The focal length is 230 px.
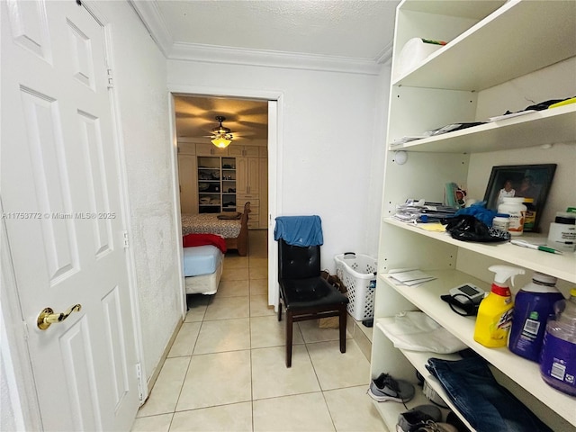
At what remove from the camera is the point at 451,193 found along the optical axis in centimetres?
123

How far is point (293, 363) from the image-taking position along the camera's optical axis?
177 cm

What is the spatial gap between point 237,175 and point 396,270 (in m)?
5.55

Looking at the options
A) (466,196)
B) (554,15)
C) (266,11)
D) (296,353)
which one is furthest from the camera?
(296,353)

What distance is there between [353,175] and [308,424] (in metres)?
1.95

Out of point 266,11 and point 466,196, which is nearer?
point 466,196

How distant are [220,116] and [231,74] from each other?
1.96 metres

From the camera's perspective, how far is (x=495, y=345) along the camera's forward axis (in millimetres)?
747

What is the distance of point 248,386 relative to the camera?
1561 millimetres

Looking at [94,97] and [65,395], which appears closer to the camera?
[65,395]

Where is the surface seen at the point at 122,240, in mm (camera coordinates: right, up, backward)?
(-864, -129, -1223)

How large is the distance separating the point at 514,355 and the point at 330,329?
160 cm

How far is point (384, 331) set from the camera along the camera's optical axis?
123 centimetres

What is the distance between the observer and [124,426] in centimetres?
120

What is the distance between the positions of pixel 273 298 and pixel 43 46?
7.54 ft

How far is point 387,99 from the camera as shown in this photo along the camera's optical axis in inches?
81.8

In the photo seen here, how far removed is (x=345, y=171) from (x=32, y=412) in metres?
2.31

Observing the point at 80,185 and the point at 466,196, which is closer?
the point at 80,185

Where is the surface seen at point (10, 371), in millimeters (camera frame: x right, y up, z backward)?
(-739, -413, -623)

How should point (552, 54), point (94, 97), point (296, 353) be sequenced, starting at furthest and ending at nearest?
1. point (296, 353)
2. point (94, 97)
3. point (552, 54)

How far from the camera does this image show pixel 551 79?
2.84 ft

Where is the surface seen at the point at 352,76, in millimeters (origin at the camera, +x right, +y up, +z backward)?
(596, 1288, -2166)

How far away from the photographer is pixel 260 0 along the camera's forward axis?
54.4 inches
